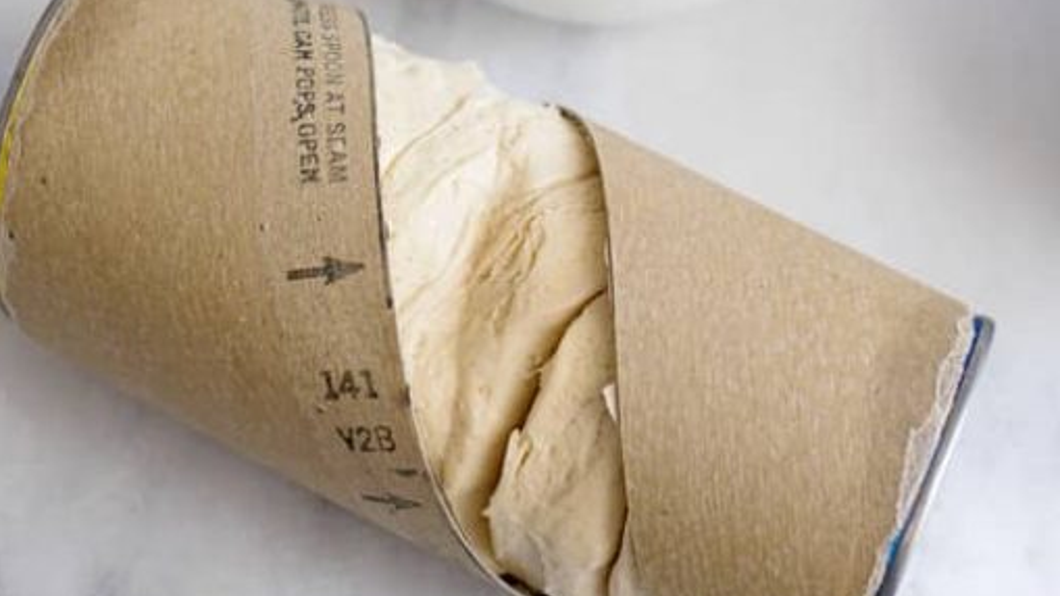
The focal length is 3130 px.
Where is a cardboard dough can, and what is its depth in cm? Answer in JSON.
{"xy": [298, 334], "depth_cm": 49.4}
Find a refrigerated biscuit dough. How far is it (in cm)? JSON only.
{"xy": [507, 330], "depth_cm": 49.8}
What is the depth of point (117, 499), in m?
0.548
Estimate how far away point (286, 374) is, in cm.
49.6
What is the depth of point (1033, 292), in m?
0.557
